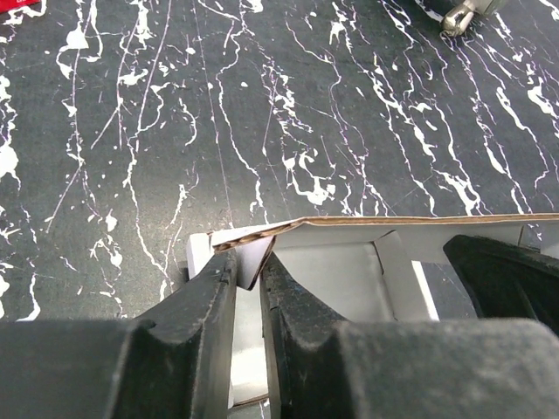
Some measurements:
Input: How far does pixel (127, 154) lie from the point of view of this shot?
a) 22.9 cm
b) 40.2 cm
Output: a
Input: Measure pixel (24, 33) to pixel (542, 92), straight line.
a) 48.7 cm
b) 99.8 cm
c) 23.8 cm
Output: a
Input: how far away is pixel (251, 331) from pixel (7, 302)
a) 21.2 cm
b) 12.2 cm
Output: b
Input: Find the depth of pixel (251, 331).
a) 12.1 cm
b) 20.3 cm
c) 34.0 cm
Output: b
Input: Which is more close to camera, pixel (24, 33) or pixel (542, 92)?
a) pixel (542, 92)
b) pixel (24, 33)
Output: b
